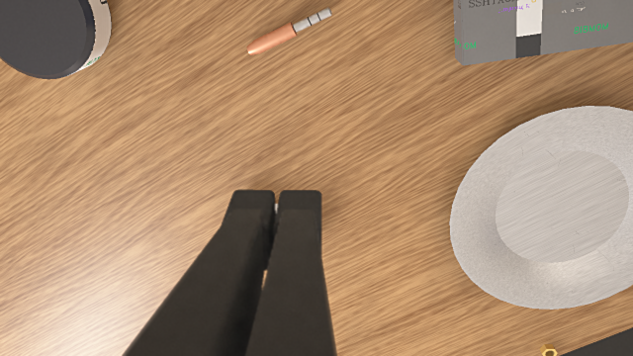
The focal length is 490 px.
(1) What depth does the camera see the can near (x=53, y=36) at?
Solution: 13.3 in
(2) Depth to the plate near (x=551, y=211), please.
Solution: 16.2 in
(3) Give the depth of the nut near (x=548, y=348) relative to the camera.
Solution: 18.6 in
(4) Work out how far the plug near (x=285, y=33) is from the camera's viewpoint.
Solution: 13.9 in
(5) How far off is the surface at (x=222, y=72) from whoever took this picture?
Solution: 14.9 in
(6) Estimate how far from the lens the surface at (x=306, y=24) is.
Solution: 13.8 in
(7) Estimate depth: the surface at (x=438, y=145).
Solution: 15.6 in
